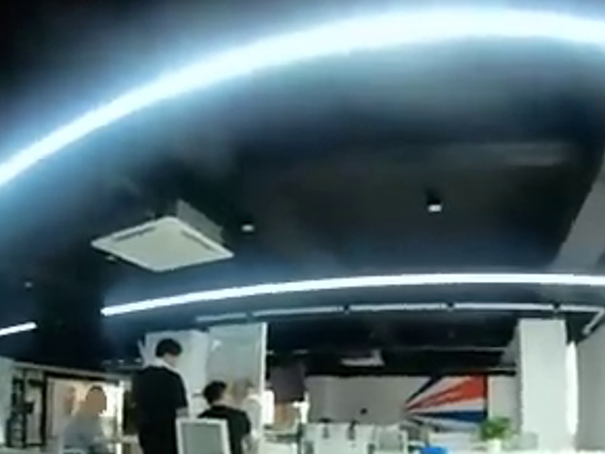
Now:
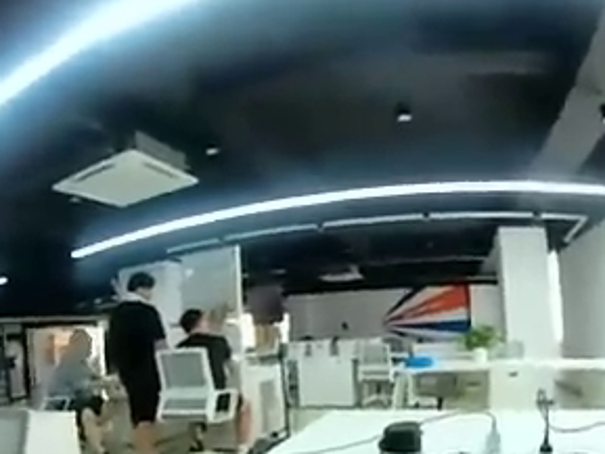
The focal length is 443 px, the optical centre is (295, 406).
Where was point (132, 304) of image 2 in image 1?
[158, 369]
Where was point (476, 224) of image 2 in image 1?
[497, 315]
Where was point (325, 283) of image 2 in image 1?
[346, 367]
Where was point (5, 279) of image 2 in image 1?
[34, 325]
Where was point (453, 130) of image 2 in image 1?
[480, 221]
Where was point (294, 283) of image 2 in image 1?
[316, 364]
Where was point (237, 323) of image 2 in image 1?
[258, 399]
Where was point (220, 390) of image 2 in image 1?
out of view
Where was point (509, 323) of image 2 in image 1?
[525, 415]
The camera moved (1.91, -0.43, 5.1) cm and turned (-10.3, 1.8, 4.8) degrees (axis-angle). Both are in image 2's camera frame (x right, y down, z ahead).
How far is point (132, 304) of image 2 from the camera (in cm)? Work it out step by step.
Same point in image 1: (158, 369)
Lens distortion: too large to triangulate
Depth: about 350.6 cm
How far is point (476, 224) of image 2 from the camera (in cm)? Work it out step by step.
Same point in image 1: (497, 315)
Lens distortion: too large to triangulate
Depth: about 465.0 cm
